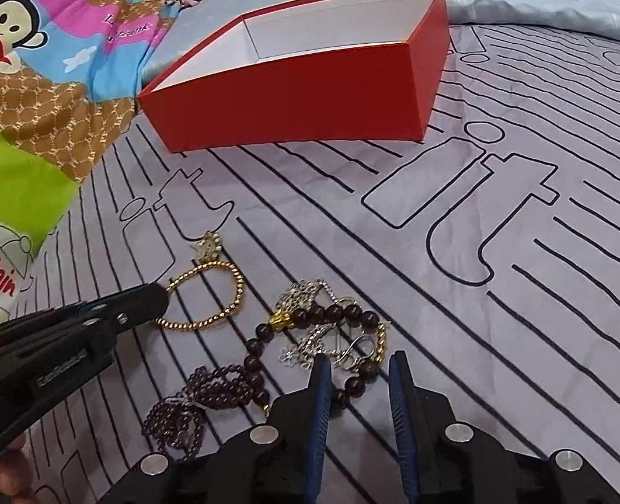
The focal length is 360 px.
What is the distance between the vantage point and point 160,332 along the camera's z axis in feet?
0.616

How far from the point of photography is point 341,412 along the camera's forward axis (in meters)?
0.132

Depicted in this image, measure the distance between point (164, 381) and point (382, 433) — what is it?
113 mm

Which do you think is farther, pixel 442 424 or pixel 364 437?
pixel 364 437

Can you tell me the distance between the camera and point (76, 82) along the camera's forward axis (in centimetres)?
42.5

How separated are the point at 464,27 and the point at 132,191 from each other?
36.5cm

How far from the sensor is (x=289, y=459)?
0.232ft

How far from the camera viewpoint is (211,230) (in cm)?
22.1

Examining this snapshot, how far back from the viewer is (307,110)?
219 millimetres

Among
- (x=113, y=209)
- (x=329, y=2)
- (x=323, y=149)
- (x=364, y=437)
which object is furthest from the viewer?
(x=329, y=2)

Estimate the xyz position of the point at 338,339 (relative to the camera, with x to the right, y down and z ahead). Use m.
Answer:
(0.012, 0.037, 0.152)

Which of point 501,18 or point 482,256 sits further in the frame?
point 501,18

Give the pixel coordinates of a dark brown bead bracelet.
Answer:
(322,327)

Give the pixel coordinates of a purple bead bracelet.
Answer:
(205, 398)

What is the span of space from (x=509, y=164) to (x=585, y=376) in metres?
0.122

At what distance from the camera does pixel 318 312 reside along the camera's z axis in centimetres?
16.1

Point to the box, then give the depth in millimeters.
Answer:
[310, 88], 204 millimeters

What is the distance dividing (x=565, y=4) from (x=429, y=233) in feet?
1.172

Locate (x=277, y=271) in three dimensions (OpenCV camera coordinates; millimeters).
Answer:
(-17, 10, 185)

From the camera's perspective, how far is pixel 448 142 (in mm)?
199
